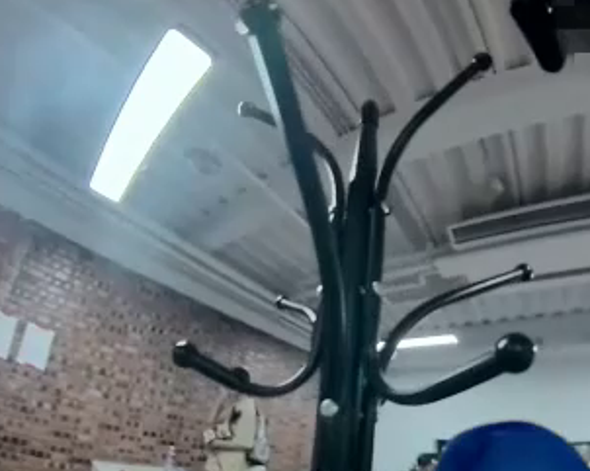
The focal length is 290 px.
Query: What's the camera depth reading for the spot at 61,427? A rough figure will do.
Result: 148cm
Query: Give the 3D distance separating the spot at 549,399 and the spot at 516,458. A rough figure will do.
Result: 401cm
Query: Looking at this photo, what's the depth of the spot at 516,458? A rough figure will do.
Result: 11cm
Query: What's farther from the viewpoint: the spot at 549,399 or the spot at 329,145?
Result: The spot at 549,399
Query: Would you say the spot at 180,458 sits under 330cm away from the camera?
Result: Yes
